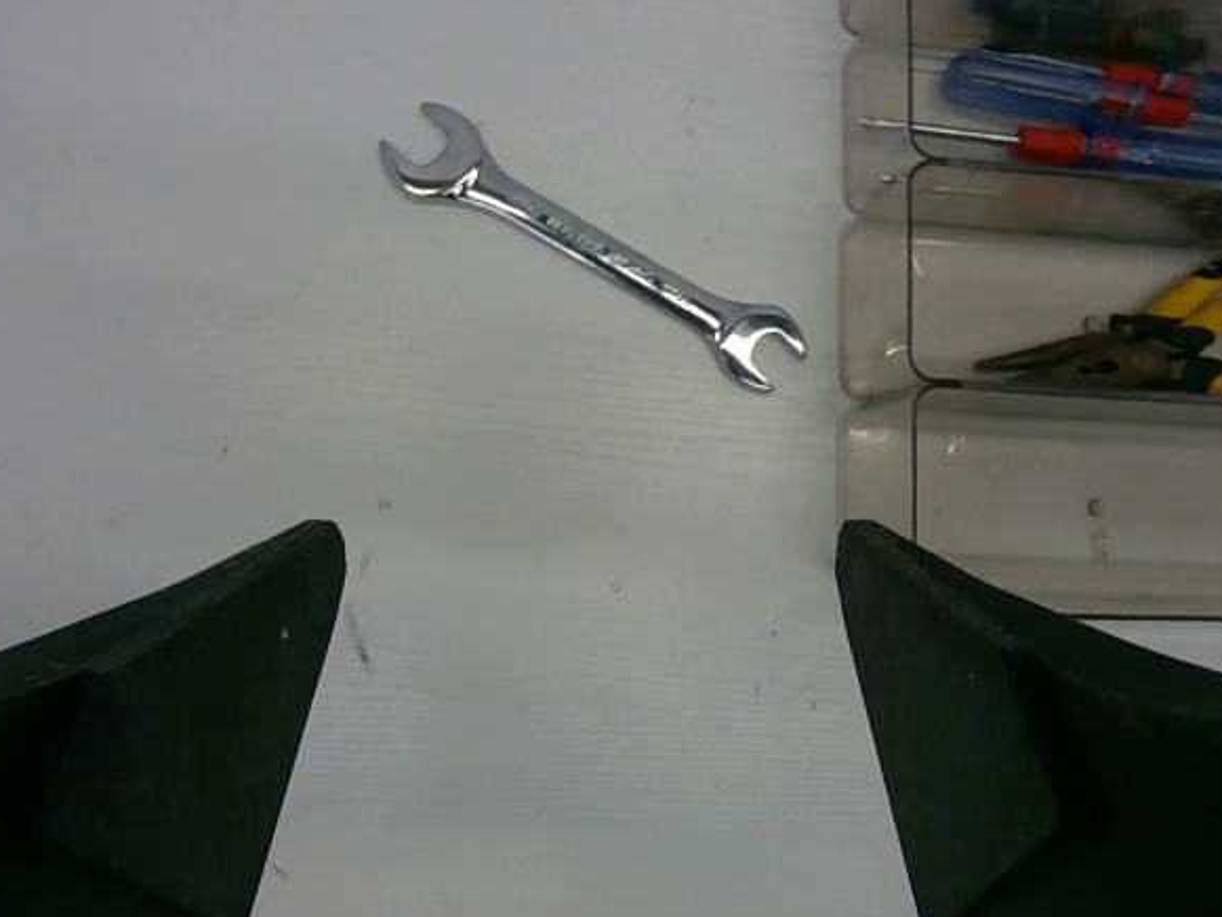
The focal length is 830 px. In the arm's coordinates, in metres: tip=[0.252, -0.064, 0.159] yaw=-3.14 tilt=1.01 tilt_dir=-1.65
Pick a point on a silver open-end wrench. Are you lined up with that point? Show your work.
Silver open-end wrench: pixel (461, 177)
Spot straight below the gripper: (546, 542)
Error right in the image ~ -0.034 m
Error up in the image ~ 0.140 m
Image right, in the arm's axes = (cos(yaw), sin(yaw)) = (cos(-3.14), sin(-3.14)) = (-1.000, -0.002)
Image up, in the arm's axes = (-sin(yaw), cos(yaw)) = (0.002, -1.000)
Move = error right * image right + error up * image up = -0.034 * (-1.000, -0.002) + 0.140 * (0.002, -1.000) = (0.034, -0.140) m
New position = tip + move = (0.252, -0.064) + (0.034, -0.140) = (0.286, -0.204) m
Length of the move = sqrt(0.034**2 + (-0.140)**2) = 0.144 m
Lined up (within 0.02 m)? 0.144 >= 0.02, so no
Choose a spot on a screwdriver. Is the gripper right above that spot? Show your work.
Screwdriver: pixel (1141, 152)
Spot straight below the gripper: (546, 542)
Error right in the image ~ 0.243 m
Error up in the image ~ 0.160 m
Image right, in the arm's axes = (cos(yaw), sin(yaw)) = (cos(-3.14), sin(-3.14)) = (-1.000, -0.002)
Image up, in the arm's axes = (-sin(yaw), cos(yaw)) = (0.002, -1.000)
Move = error right * image right + error up * image up = 0.243 * (-1.000, -0.002) + 0.160 * (0.002, -1.000) = (-0.243, -0.160) m
New position = tip + move = (0.252, -0.064) + (-0.243, -0.160) = (0.009, -0.224) m
Length of the move = sqrt((-0.243)**2 + (-0.160)**2) = 0.291 m
Lined up (within 0.02 m)? 0.291 >= 0.02, so no
